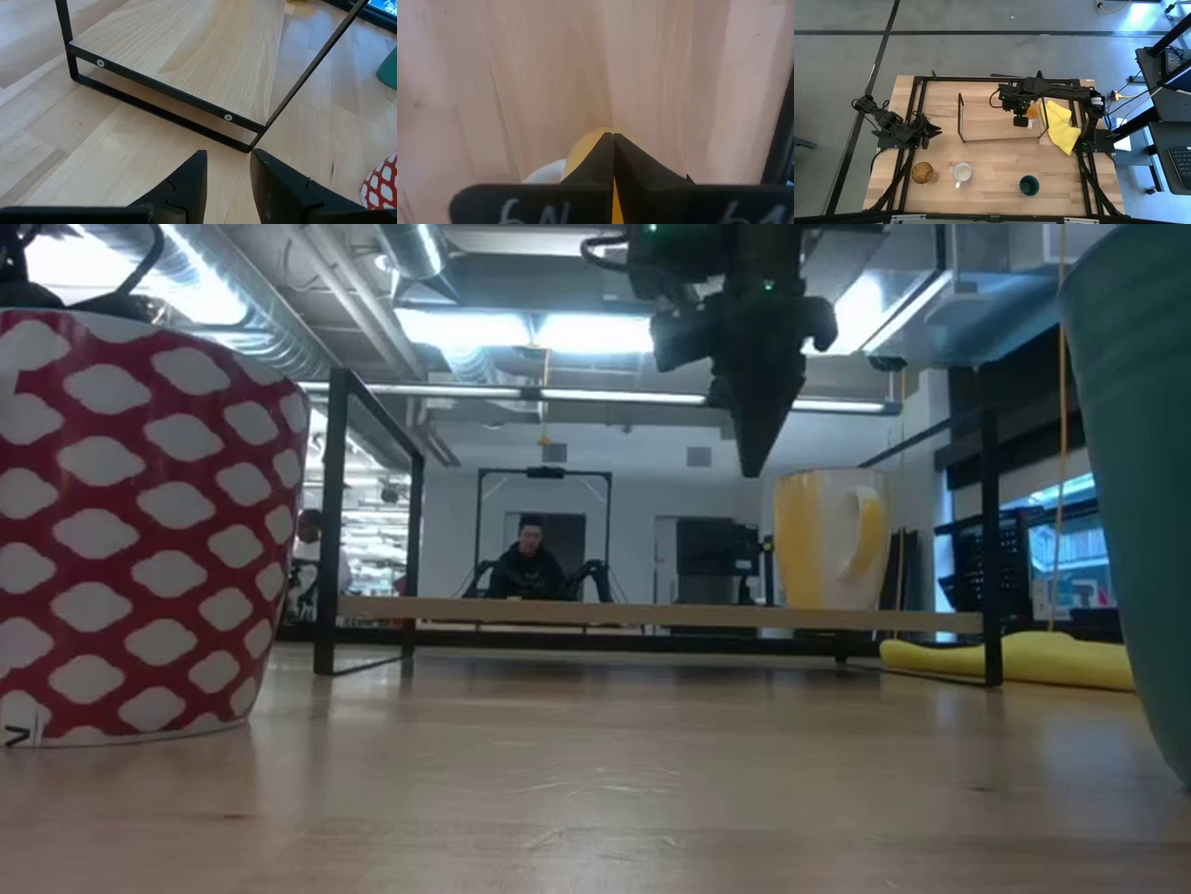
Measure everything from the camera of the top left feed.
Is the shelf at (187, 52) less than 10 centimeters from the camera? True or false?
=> false
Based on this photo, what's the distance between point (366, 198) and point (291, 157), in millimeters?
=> 88 millimeters
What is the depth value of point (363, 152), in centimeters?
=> 29.7 centimeters
